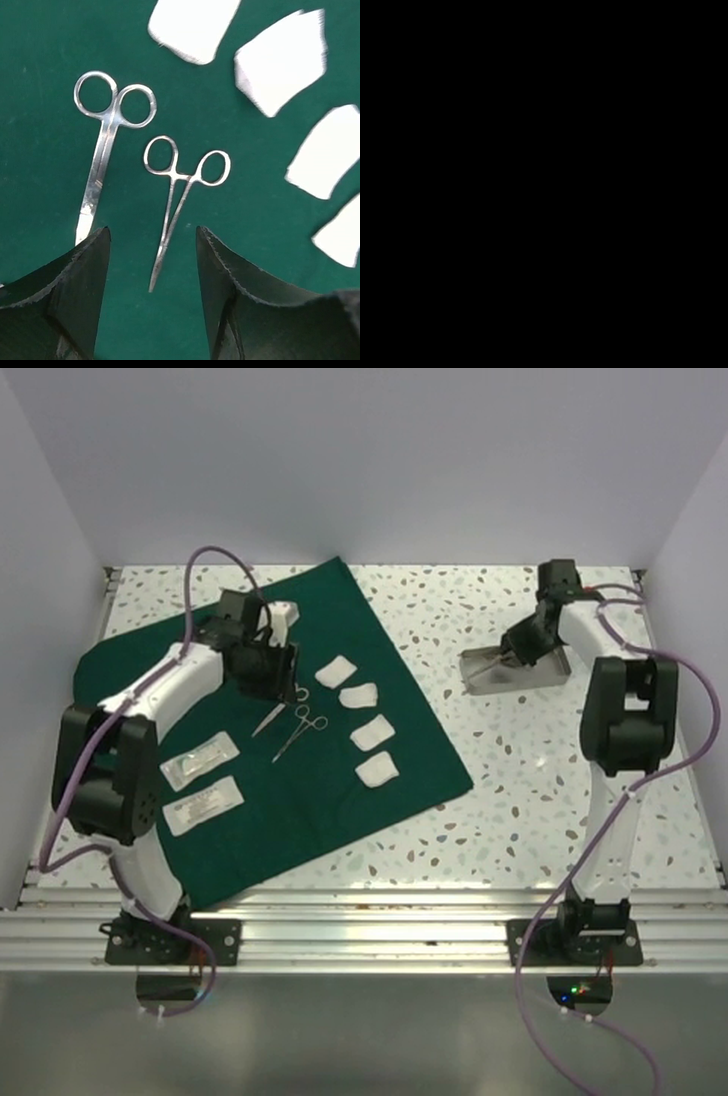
side shift to align with the smaller forceps near (x=163, y=244): Right 0.4 cm
end effector to the scissors near (x=106, y=143) axial: 7.0 cm
the smaller forceps near (x=163, y=244) forward distance from tips along the tool axis: 3.6 cm
required lateral move for the scissors near (x=106, y=143): Left
